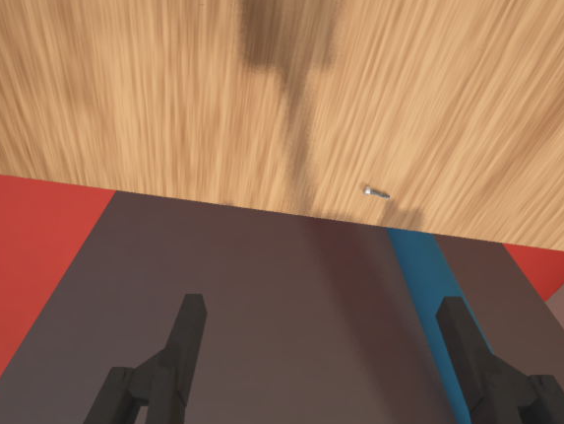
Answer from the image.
The depth of the bolt at <374, 192> is 22.1 centimetres.
From the lens, the surface at <513, 61> is about 17.6 centimetres away.
The offset in depth of the surface at <559, 267> relative to the surface at <29, 400> is 102.1 centimetres.
